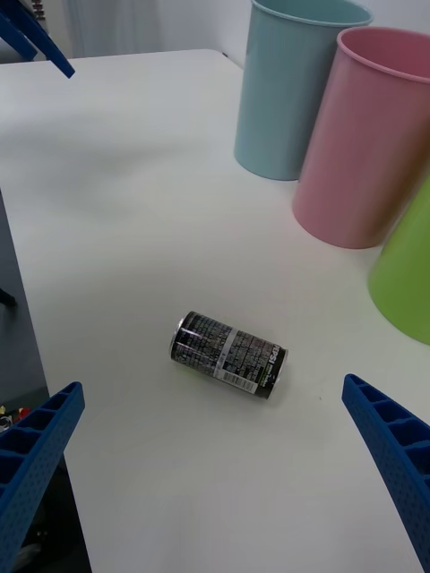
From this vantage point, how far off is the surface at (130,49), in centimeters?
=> 155.5 cm
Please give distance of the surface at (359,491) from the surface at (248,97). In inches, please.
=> 20.5 in
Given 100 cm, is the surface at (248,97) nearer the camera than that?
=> yes
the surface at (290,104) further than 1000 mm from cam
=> no
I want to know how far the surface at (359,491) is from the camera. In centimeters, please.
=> 30.1 cm
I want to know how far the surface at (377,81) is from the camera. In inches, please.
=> 13.5 in
